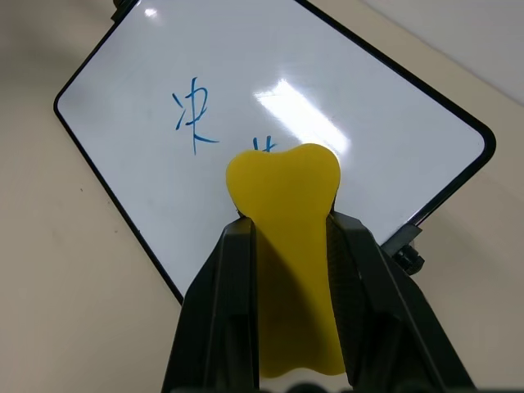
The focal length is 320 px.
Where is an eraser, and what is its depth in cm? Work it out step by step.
Pixel: (282, 205)
Edge pixels: (282, 152), (292, 369)
Span in pixels = √((292 − 282)² + (369 − 152)²) = 217 px
True span ≈ 6.4 cm
Distance from the camera = focal length × true span ÷ span in pixels = 320 × 6.4 ÷ 217 = 9.4 cm
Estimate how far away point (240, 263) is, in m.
0.07
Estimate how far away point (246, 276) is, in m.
0.07
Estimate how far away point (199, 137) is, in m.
0.20
